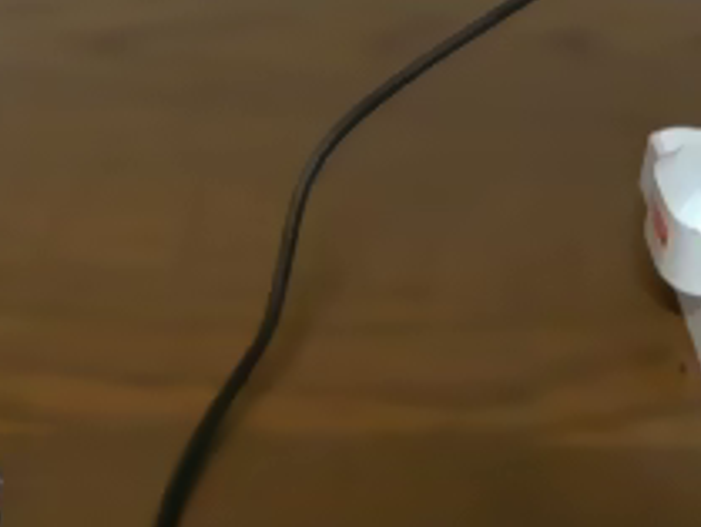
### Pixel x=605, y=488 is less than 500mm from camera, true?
Yes

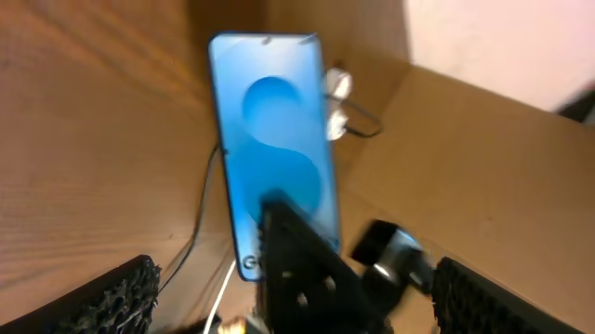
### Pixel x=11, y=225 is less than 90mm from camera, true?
No

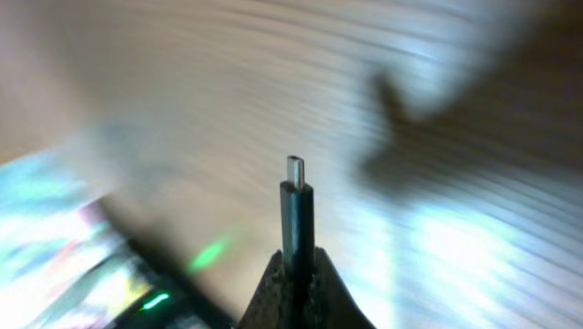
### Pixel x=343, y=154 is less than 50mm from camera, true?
No

